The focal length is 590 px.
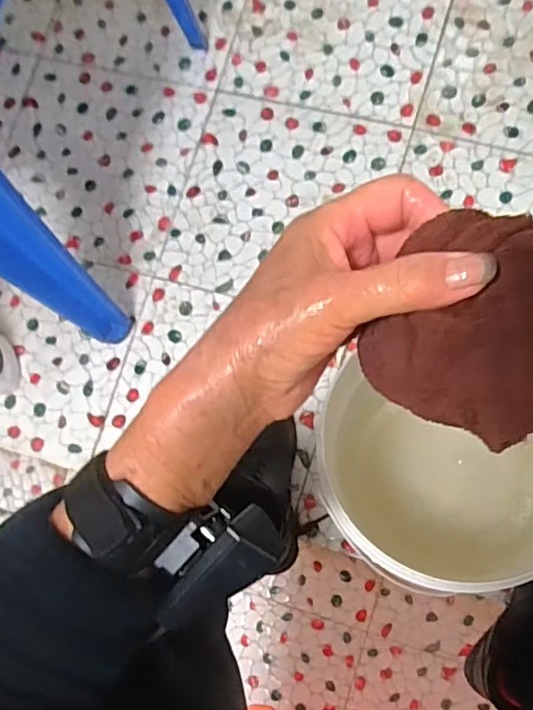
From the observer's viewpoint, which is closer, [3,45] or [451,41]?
[451,41]

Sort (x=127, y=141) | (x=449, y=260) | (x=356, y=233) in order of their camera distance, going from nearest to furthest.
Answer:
(x=449, y=260)
(x=356, y=233)
(x=127, y=141)

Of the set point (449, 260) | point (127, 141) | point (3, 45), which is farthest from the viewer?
point (3, 45)

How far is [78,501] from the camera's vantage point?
9.72 inches

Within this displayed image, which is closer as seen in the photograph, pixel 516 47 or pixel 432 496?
pixel 432 496

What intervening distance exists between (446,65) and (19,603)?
916 millimetres

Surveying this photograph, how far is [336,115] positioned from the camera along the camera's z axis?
93.5 centimetres

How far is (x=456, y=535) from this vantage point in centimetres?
67.7

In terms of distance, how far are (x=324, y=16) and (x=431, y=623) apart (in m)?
0.934

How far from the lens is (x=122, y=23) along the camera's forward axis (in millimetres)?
1063

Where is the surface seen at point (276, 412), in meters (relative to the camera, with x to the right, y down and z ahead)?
(0.006, 0.028, 0.260)

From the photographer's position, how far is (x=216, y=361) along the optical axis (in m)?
0.238

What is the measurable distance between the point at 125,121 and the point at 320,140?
0.993 ft

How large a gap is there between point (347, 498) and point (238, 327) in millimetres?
511

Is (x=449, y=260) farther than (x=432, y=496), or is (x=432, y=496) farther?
(x=432, y=496)

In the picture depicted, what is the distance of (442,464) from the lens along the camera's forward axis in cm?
69.6

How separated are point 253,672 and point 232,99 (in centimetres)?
89.1

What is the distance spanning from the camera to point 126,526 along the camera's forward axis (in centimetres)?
23.4

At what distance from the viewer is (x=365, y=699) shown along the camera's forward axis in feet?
2.766

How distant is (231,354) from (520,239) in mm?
115

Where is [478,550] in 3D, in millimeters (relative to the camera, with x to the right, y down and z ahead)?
(262, 243, 666)

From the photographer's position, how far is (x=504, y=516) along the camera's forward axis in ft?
2.175

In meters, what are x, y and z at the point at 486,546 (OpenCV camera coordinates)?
(0.271, 0.237, 0.665)
